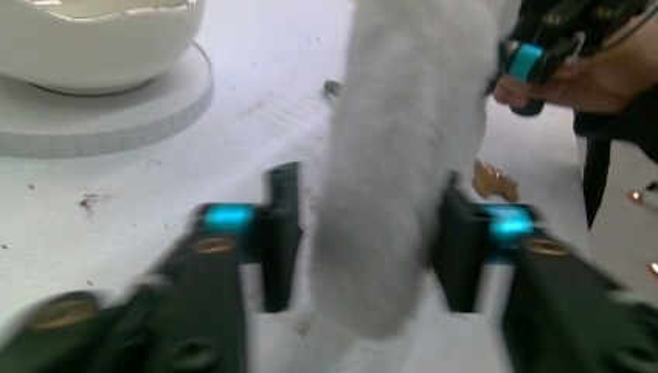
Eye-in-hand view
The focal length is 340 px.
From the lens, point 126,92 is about 208 mm away.
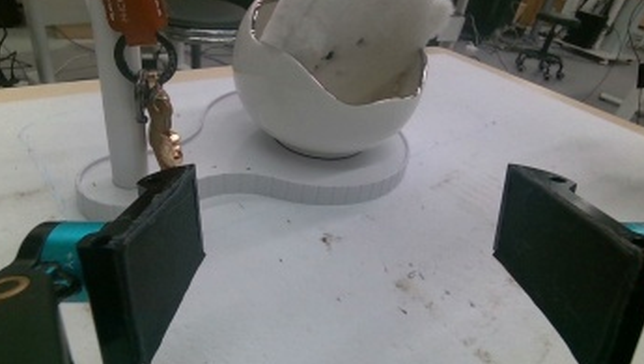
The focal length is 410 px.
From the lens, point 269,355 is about 174 mm away.
